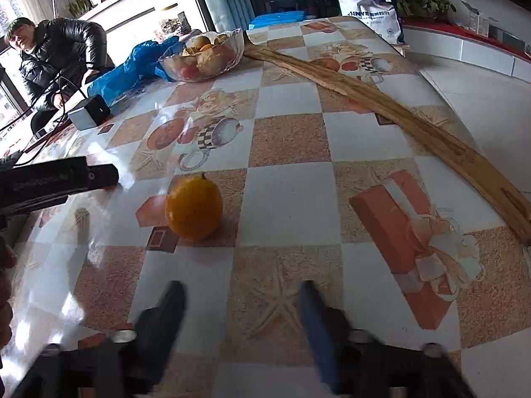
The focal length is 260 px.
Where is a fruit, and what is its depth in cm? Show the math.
Position in the image: (193, 209)
Opposite edges: (172, 230), (217, 186)
Apparent size = sqrt((217 - 172)^2 + (230 - 186)^2) = 63 px
Physical size ≈ 3.6 cm
Depth = focal length * physical size / apparent size = 260 * 3.6 / 63 = 14.9 cm
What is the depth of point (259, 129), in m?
0.22
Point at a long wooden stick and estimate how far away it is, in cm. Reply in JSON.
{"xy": [366, 95], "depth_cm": 19.4}
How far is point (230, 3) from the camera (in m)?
1.07
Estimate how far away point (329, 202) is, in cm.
15.5
